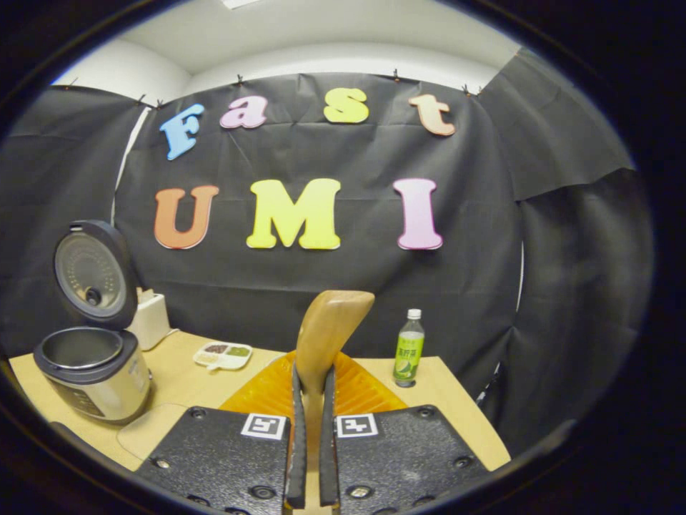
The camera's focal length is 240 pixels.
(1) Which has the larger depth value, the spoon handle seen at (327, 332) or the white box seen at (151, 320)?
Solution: The white box
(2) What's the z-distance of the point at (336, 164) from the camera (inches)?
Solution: 31.9 in
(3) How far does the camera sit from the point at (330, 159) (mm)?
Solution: 808 mm
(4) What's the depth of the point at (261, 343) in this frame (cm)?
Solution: 77.3 cm
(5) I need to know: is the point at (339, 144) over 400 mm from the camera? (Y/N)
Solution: Y
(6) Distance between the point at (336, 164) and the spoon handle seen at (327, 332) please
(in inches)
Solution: 33.0 in
